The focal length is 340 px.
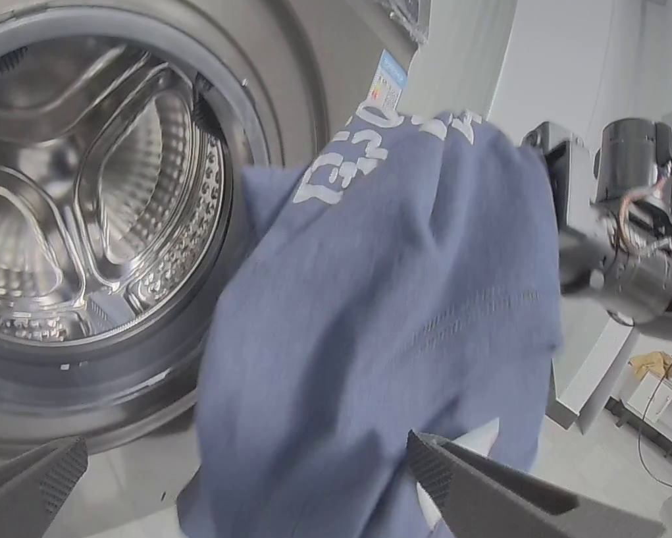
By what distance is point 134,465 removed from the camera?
1.054 feet

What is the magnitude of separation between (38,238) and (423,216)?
0.517 metres

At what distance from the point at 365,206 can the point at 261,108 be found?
0.171 m

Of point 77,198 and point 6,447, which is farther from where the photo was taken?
point 77,198

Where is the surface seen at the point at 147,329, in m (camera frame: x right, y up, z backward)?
(-0.200, -0.067, -0.325)

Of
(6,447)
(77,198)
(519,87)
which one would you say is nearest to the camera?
(6,447)

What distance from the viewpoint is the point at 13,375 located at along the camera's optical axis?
19.2cm

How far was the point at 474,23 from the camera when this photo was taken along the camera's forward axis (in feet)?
5.458

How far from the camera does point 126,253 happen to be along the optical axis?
0.507m

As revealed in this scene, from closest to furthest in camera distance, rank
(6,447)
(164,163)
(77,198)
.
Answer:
(6,447)
(77,198)
(164,163)

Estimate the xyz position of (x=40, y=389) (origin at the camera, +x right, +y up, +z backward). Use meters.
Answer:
(-0.238, -0.105, -0.203)

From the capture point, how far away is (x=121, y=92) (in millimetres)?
383

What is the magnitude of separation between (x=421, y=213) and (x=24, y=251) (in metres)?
0.532

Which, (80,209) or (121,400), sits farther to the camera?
(80,209)

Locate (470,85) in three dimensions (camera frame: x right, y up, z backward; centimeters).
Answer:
(84.4, 106.3, -190.1)

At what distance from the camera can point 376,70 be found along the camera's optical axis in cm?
33.9

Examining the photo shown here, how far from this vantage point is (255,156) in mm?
272

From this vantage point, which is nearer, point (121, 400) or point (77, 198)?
point (121, 400)

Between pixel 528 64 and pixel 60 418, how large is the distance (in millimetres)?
2999

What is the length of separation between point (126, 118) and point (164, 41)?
12.20 inches

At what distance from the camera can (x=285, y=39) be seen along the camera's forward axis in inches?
9.59

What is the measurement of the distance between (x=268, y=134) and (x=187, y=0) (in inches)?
5.03

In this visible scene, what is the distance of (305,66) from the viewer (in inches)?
10.65
